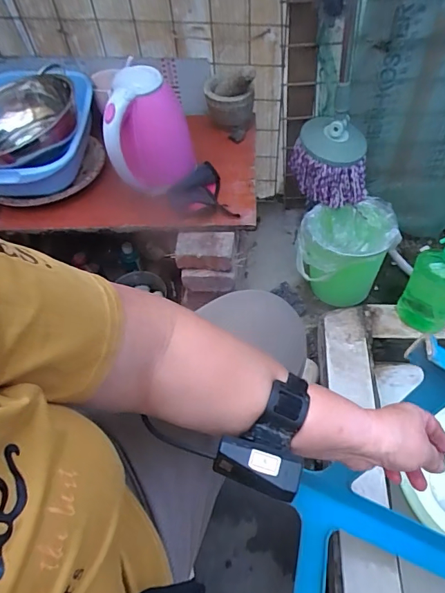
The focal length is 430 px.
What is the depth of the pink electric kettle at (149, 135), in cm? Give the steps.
Edges: (128, 58), (164, 194)
Actual size ≈ 27.1 cm
Apparent size = √((164 - 128)² + (194 - 58)²) = 141 px
Depth = focal length · actual size / apparent size = 430 · 27.1 / 141 = 82.6 cm
